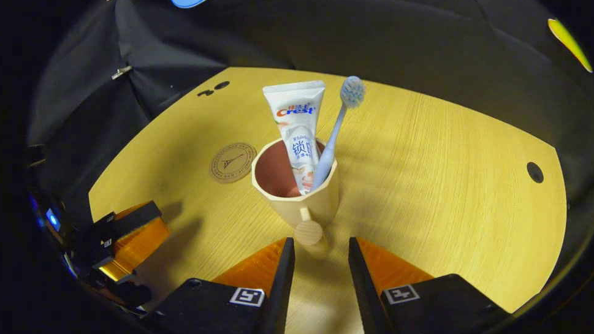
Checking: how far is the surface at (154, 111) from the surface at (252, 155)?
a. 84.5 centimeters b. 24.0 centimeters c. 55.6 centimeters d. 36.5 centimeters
a.
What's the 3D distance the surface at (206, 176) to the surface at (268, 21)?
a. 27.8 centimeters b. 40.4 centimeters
b.
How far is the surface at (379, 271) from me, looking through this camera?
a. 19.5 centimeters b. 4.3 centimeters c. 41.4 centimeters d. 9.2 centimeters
d.
